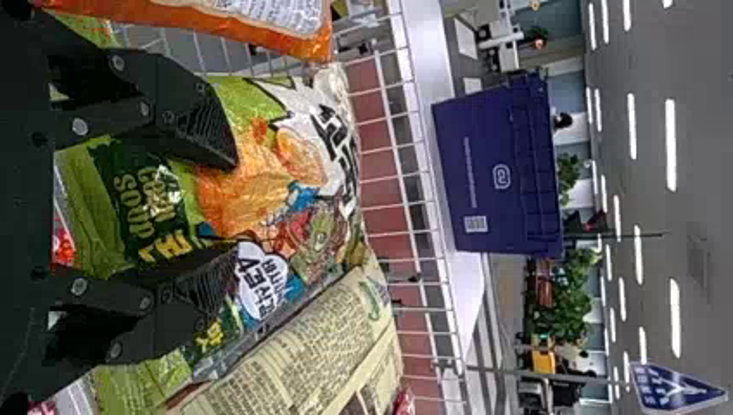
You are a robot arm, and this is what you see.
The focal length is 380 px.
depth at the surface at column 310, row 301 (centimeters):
27.2
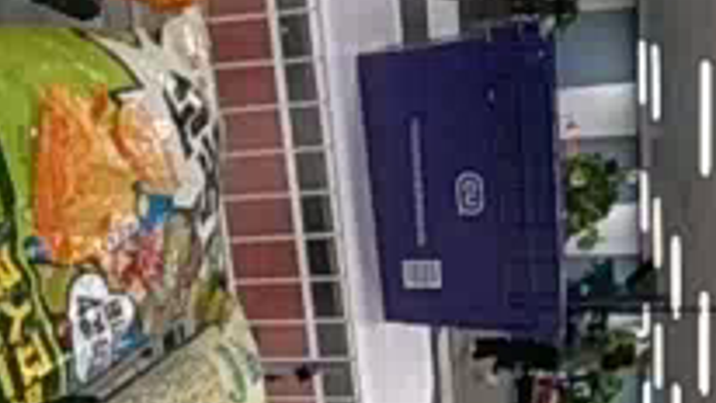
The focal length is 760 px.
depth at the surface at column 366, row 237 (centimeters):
132.3
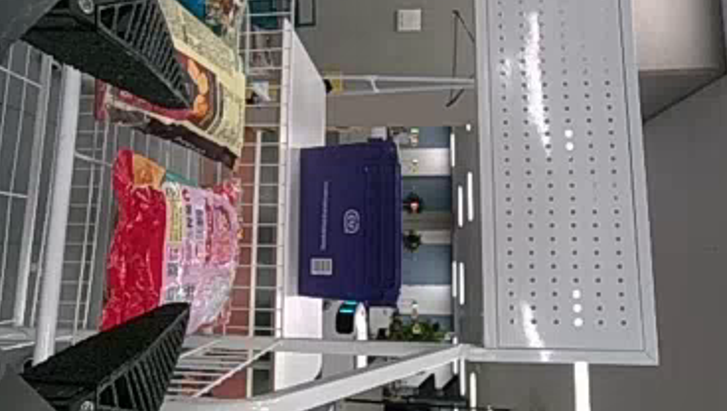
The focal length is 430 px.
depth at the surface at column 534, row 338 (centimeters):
49.8
